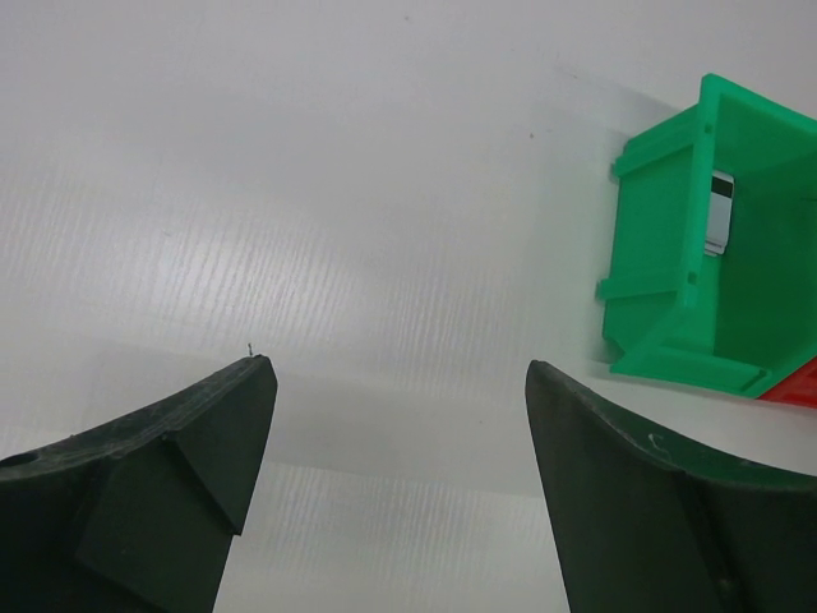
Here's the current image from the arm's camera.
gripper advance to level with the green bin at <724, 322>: 14.8 cm
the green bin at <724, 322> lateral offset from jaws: right by 23.4 cm
